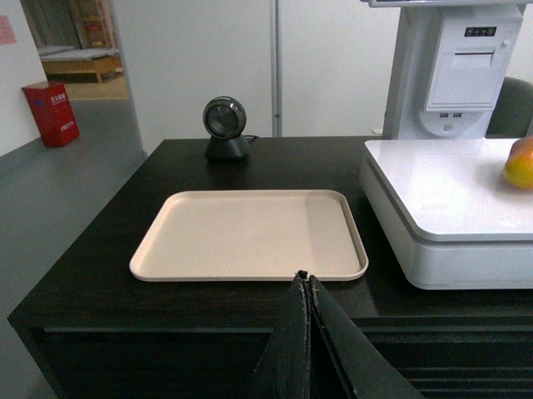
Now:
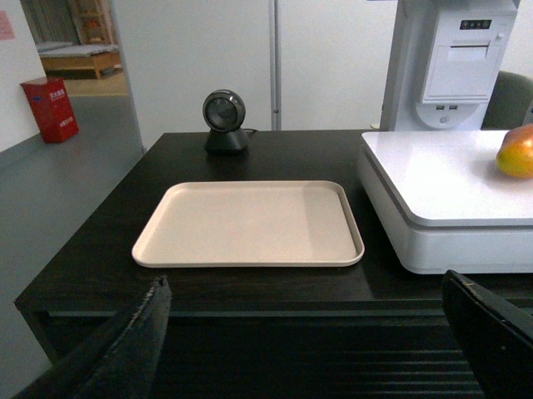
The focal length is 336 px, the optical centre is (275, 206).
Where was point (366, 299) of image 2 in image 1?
[371, 316]
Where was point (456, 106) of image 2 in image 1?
[461, 114]
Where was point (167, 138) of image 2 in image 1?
[167, 145]
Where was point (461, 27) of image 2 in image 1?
[466, 34]
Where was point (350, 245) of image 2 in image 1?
[353, 258]
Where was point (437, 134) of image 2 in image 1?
[441, 142]
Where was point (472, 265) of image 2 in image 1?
[479, 281]
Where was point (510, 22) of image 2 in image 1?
[515, 30]
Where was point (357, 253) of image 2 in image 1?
[361, 267]
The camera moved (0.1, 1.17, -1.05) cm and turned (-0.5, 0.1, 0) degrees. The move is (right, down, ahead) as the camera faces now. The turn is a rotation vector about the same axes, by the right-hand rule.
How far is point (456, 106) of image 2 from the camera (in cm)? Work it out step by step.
Same point in image 1: (461, 114)
Lens distortion: small
With the camera's turn undone = (461, 114) rotated by (0.5, -0.1, 0) degrees = (461, 111)
Shift in x = 461 − 456 = 5 px, too small to triangulate
Estimated depth ≈ 62.3 cm
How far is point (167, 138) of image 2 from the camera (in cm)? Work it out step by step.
Same point in image 1: (167, 145)
Lens distortion: small
With the camera's turn undone = (167, 145) rotated by (0.5, -0.1, 0) degrees = (166, 142)
Shift in y = 142 − 138 = 4 px, too small to triangulate
Estimated depth ≈ 84.0 cm
